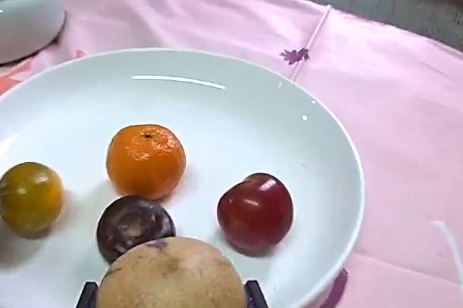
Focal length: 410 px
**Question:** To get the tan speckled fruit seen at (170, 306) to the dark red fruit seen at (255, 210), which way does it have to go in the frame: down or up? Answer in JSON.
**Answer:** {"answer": "up"}

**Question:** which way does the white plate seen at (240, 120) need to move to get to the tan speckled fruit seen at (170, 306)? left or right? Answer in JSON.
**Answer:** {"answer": "left"}

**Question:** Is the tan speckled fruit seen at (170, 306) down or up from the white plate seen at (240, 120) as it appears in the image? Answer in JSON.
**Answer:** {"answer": "down"}

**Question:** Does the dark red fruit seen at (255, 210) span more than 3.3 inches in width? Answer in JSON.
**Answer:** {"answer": false}

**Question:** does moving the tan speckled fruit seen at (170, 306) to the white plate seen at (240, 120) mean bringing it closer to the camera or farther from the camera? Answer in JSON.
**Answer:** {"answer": "farther"}

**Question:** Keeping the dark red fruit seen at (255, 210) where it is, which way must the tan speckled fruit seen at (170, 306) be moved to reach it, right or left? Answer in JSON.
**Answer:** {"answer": "right"}

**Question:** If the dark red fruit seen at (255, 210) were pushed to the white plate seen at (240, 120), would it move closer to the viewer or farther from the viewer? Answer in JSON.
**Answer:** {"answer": "farther"}

